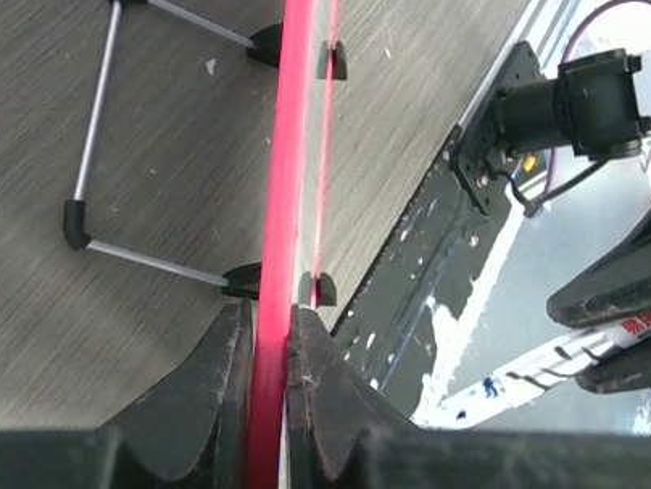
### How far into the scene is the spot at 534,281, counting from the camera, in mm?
Around 707 mm.

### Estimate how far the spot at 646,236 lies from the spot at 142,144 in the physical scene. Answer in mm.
Around 286 mm.

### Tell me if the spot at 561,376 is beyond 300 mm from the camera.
No.

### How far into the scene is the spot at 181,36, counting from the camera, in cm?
Around 41.7 cm.

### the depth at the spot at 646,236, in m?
Around 0.184 m.

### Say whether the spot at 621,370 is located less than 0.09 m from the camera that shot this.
No.

